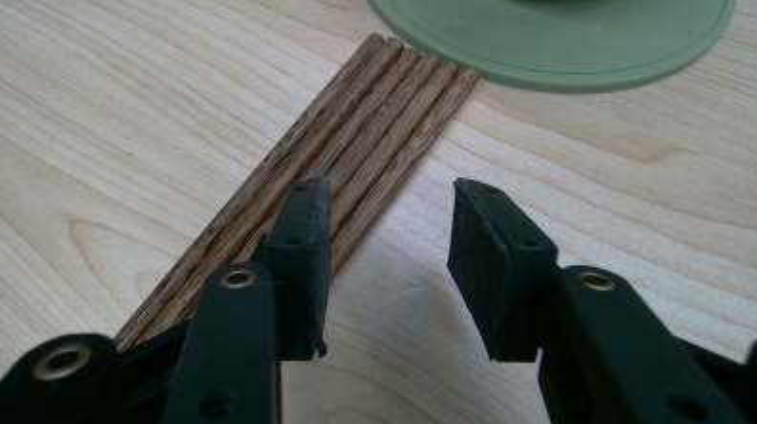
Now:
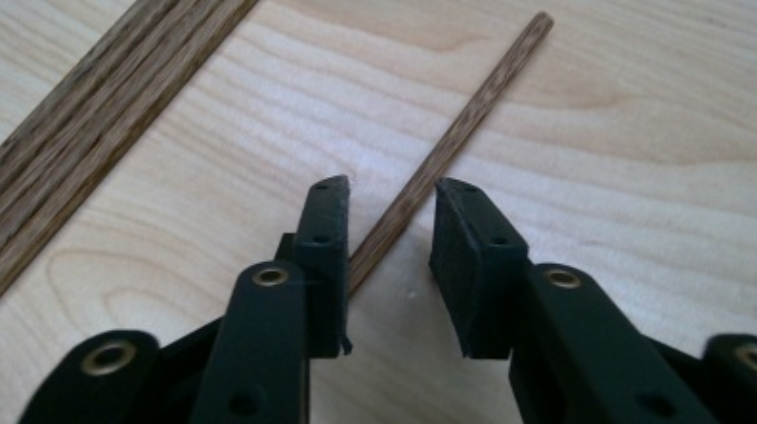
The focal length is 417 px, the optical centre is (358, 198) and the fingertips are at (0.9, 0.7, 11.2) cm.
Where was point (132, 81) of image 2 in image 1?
[336, 172]
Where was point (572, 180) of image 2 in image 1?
out of view
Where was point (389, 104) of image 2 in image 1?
[600, 216]
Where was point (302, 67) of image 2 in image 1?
[504, 169]
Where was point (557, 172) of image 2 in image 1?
out of view
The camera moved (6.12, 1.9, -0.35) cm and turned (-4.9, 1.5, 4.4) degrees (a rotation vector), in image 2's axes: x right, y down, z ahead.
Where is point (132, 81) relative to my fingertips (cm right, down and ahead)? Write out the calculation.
Same point in image 1: (336, 172)
Lens distortion: small
With the camera's turn undone = (336, 172) rotated by (4.9, -1.5, -4.4) degrees = (321, 138)
Parallax in x = 321 − 132 = 189 px
Pixels from centre = 321 − 358 = -37 px
Depth = (focal length × move right − pixels from centre × move ahead) ÷ parallax = (417 × 6.12 − (-37) × (-0.35)) ÷ 189 = (2552.04 − 12.95) ÷ 189 = 2539.09 ÷ 189 = 13.4 cm
Right of the camera = (x − centre x) × depth ÷ focal length = (132 − 358) × 13.4 ÷ 417 = -7.3 cm
Down from the camera = (y − centre y) × depth ÷ focal length = (81 − 198) × 13.4 ÷ 417 = -3.8 cm
Offset = (right, down, depth) − fingertips = (-7.3, -3.8, 13.4) − (0.9, 0.7, 11.2) = (-8.2, -4.5, 2.2) cm
Would the fingertips close on that exact spot? no
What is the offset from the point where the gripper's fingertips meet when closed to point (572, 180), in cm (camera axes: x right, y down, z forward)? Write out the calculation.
Same point in image 1: out of view, so can't triangulate
Estimated depth ≈ 12.1 cm
Right of the camera = (x − centre x) × depth ÷ focal length = (572 − 358) × 12.1 ÷ 417 = 6.2 cm
Down from the camera = (y − centre y) × depth ÷ focal length = (180 − 198) × 12.1 ÷ 417 = -0.5 cm
Offset = (right, down, depth) − fingertips = (6.2, -0.5, 12.1) − (0.9, 0.7, 11.2) = (5.3, -1.2, 0.9) cm
Would the fingertips close on that exact spot? no
